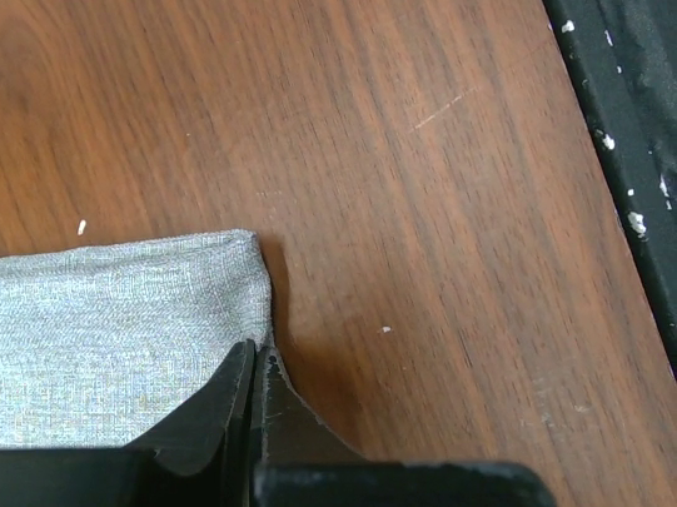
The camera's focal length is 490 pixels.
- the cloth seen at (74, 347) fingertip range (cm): 6
